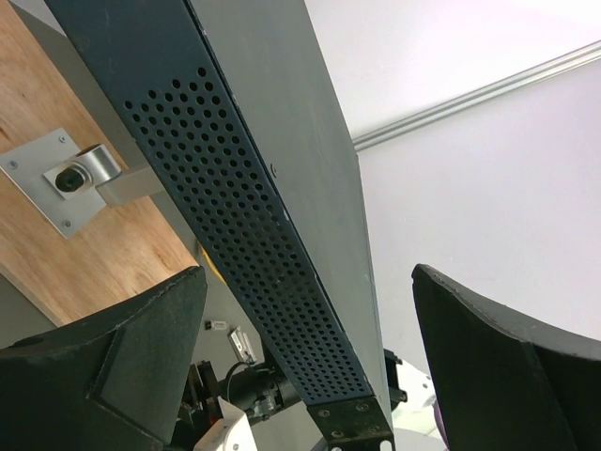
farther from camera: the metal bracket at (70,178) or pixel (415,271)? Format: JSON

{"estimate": "metal bracket at (70,178)"}

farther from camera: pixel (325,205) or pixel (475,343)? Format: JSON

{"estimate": "pixel (325,205)"}

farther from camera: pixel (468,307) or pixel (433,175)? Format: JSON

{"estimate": "pixel (433,175)"}

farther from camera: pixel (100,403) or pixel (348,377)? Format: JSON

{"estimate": "pixel (348,377)"}

